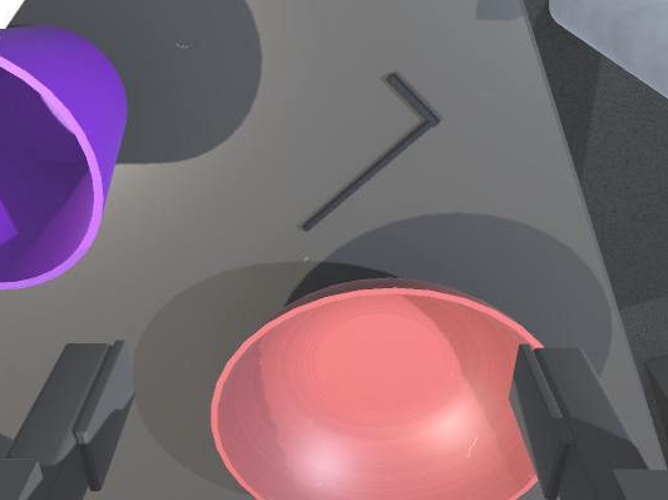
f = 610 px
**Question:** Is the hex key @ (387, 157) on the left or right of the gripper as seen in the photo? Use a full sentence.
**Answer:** Horizontally, the hex key @ (387, 157) is offset from the gripper to the right.

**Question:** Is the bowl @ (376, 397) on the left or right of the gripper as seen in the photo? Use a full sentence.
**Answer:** Horizontally, the bowl @ (376, 397) is offset from the gripper to the right.

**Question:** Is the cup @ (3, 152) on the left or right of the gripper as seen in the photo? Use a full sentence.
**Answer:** Horizontally, the cup @ (3, 152) is offset from the gripper to the left.

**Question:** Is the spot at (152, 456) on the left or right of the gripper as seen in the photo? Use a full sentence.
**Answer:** Horizontally, the spot at (152, 456) is offset from the gripper to the left.

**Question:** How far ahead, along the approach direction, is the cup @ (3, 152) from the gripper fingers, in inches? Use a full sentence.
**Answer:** Along where the gripper points, the separation between its tips and the cup @ (3, 152) is 5.8 in.

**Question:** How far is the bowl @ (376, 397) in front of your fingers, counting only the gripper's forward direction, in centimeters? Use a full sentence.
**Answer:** Depth-wise, along the approach, the bowl @ (376, 397) lies in front of the fingers by 15.6 cm.

